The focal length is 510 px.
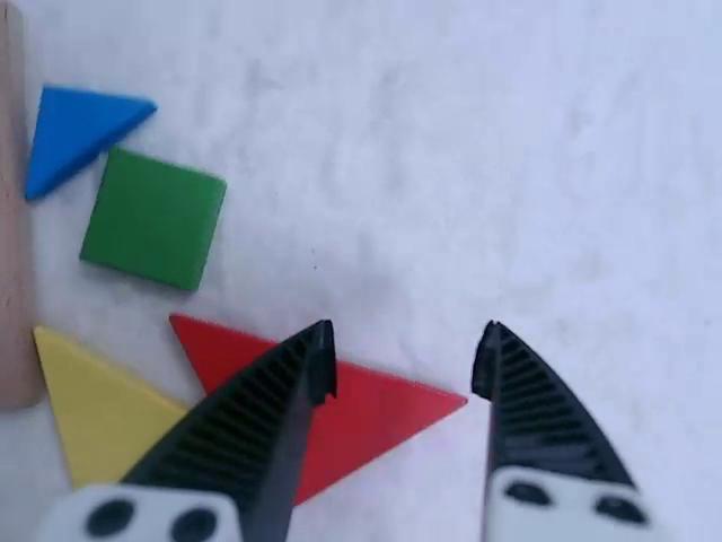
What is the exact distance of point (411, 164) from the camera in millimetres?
172

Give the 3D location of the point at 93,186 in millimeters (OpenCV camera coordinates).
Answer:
(-95, -29, 173)

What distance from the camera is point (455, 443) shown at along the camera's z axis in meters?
0.16

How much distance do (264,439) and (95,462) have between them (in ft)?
0.32

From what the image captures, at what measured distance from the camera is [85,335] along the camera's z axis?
16.8 cm

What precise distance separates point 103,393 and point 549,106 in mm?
172

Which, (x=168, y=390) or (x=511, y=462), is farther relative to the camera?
(x=168, y=390)

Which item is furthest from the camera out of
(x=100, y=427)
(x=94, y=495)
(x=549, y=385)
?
(x=100, y=427)

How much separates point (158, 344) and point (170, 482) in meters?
0.09

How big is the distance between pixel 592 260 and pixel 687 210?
3.6 cm

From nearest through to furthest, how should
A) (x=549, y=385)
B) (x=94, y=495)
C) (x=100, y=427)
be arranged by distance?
(x=94, y=495)
(x=549, y=385)
(x=100, y=427)

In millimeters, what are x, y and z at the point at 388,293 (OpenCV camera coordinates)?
(5, 7, 168)

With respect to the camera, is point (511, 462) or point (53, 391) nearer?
point (511, 462)

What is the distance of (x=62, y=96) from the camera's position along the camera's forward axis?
0.17m

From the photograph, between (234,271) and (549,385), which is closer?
(549,385)

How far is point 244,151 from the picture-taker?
0.567 feet

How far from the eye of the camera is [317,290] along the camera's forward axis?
16.8cm

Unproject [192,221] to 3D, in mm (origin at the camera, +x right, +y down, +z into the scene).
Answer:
(-57, -16, 161)

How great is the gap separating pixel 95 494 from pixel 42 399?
0.11 meters

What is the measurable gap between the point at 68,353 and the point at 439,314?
11.8 cm

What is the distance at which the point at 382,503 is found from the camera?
0.529 feet

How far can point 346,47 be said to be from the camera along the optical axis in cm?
17.6

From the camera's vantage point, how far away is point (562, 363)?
165 millimetres
